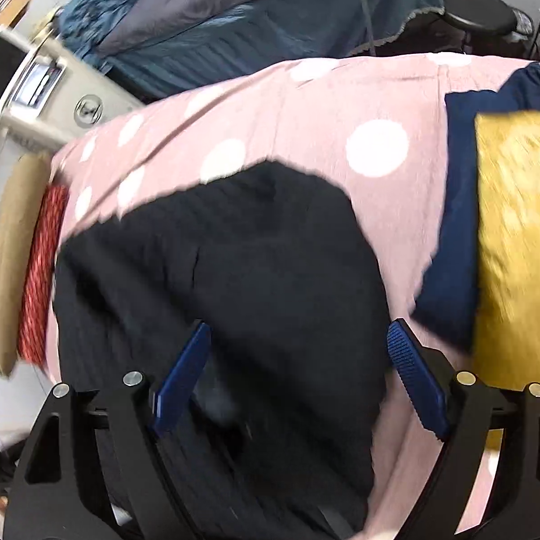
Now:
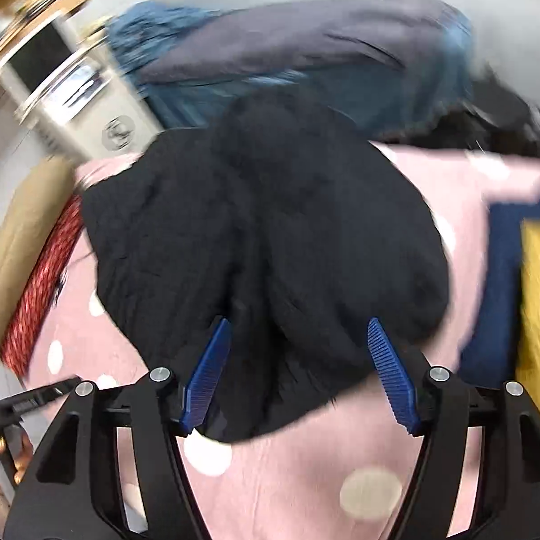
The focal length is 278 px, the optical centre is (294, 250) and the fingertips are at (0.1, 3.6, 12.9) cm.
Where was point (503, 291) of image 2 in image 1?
[462, 207]
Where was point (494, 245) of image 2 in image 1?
[452, 149]
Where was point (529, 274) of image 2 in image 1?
[485, 180]
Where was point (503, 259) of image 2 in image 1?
[462, 166]
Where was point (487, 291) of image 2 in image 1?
[443, 209]
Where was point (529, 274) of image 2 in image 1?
[486, 180]
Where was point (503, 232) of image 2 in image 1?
[462, 131]
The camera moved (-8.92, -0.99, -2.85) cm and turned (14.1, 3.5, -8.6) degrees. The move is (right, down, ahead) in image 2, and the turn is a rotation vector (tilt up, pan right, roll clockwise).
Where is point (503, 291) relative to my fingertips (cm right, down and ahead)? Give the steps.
In image 1: (462, 207)
Lens distortion: too large to triangulate
Estimated depth ≈ 21.1 cm
Right of the camera ≈ 20.2 cm
Down from the camera ≈ 3.9 cm
Offset = (right, down, depth) - fingertips = (20.2, 3.9, 21.1) - (0.1, 3.6, 12.9) = (20.1, 0.3, 8.2) cm
Between the fingers? no
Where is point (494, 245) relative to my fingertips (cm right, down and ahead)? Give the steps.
In image 1: (452, 149)
Lens distortion: too large to triangulate
Estimated depth ≈ 24.9 cm
Right of the camera ≈ 22.2 cm
Down from the camera ≈ -0.5 cm
Offset = (right, down, depth) - fingertips = (22.2, -0.5, 24.9) - (0.1, 3.6, 12.9) = (22.1, -4.1, 12.0) cm
Between the fingers? no
